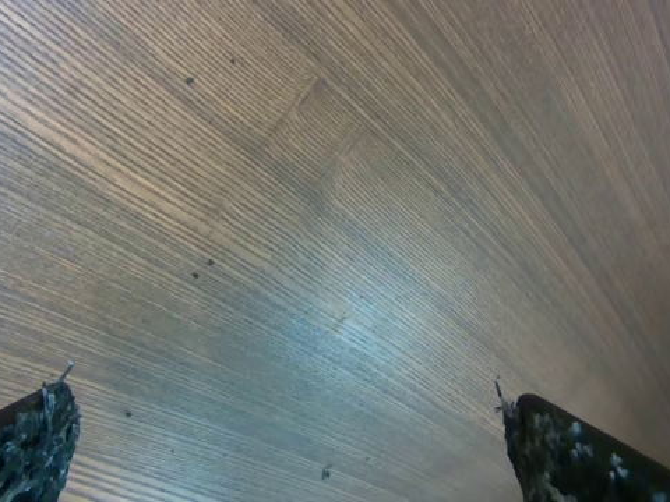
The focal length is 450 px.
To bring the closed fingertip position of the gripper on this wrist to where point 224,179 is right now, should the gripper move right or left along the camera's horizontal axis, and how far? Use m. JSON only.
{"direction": "left", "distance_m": 0.044}

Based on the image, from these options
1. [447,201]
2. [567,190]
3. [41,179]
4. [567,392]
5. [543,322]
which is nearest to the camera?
[41,179]

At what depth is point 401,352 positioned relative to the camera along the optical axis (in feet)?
0.996

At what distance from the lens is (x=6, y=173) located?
0.543 ft

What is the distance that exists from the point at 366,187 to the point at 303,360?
107 millimetres

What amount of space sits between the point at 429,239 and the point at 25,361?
22.4 centimetres

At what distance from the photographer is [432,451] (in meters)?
0.358

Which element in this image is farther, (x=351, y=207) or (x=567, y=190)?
(x=567, y=190)

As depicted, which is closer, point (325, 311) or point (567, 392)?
point (325, 311)

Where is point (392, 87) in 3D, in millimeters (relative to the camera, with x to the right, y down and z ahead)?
(29, -85, 236)

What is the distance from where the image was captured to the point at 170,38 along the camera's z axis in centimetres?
17.9

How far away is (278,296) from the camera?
0.244 metres

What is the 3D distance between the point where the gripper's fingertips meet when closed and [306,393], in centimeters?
19.0

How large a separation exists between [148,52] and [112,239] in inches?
3.16

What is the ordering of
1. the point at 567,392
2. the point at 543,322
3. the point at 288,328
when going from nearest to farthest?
the point at 288,328, the point at 543,322, the point at 567,392

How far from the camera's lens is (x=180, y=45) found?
7.16 inches

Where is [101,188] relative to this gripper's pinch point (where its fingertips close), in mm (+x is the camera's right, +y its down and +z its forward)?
(-90, -60, 89)

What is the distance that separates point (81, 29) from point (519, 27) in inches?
8.95

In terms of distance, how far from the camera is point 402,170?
256 mm

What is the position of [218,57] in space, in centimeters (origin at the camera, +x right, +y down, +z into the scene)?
(-5.0, -8.3, 19.0)

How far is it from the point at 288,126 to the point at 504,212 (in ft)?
0.544

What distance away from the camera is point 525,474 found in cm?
9.5

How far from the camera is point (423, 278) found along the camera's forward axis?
0.291 metres

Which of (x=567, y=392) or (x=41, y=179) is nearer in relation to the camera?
(x=41, y=179)

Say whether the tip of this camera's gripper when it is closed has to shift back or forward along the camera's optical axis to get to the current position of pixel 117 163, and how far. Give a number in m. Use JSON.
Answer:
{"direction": "forward", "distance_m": 0.089}

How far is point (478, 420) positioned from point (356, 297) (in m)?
0.181

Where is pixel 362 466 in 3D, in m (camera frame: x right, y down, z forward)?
(0.019, 0.154, 0.324)
